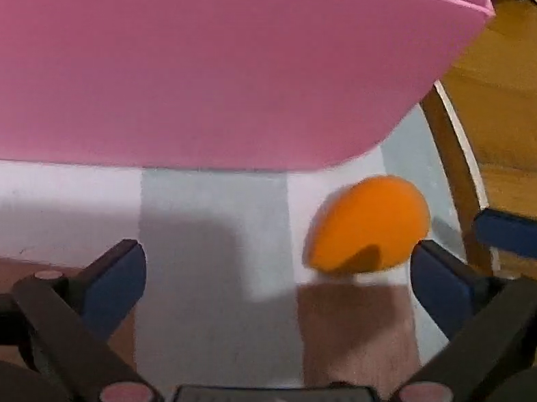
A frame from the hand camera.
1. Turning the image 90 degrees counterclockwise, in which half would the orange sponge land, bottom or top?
Top.
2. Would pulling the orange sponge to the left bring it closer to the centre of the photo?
Yes.
